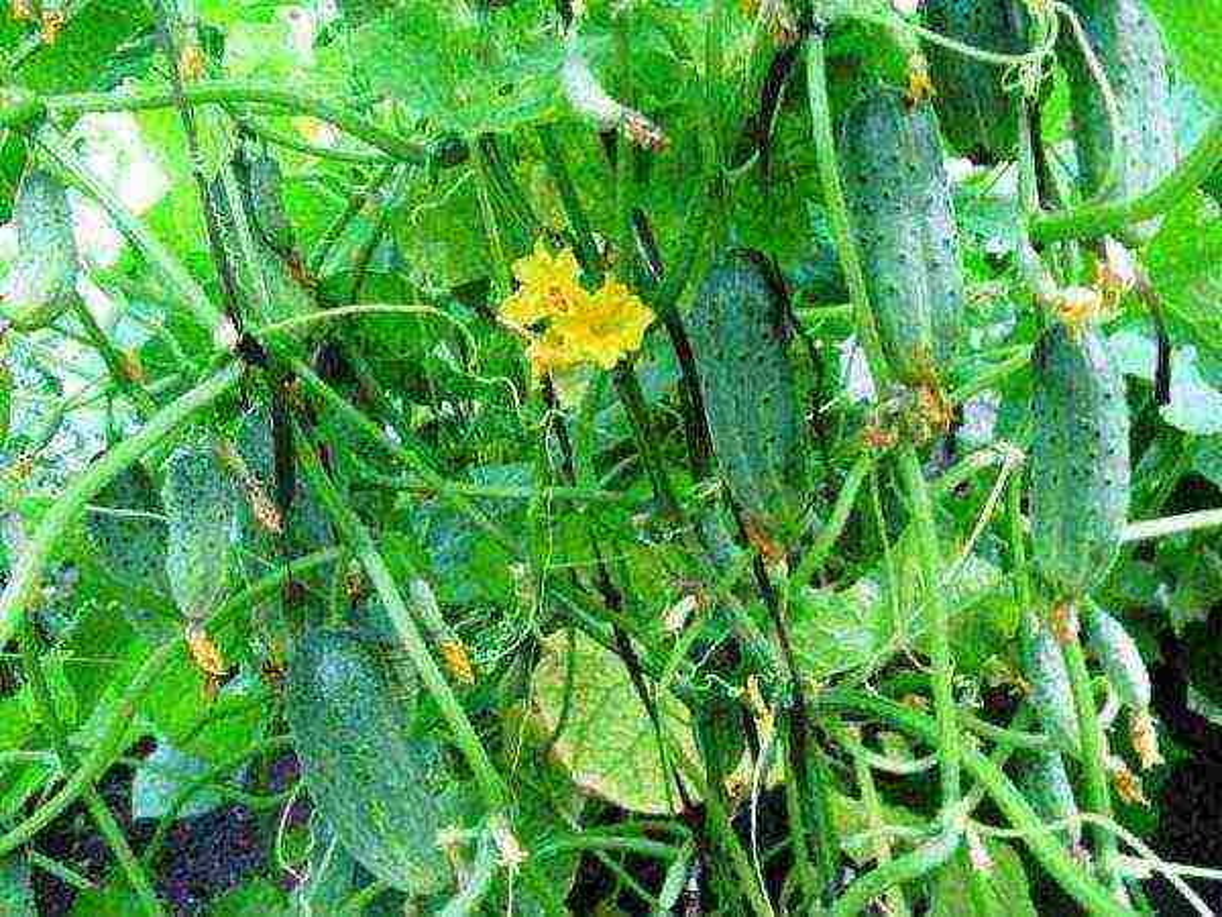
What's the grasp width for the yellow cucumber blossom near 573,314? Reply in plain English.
The real width of the yellow cucumber blossom near 573,314 is roughly 4.5 cm.
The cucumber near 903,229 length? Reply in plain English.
Taking its longest dimension, the cucumber near 903,229 measures about 9.4 cm.
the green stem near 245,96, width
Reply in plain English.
The width of the green stem near 245,96 is 0.7 cm.
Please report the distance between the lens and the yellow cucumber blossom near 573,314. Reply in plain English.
Looking through the camera, the yellow cucumber blossom near 573,314 is about 85.2 cm away.
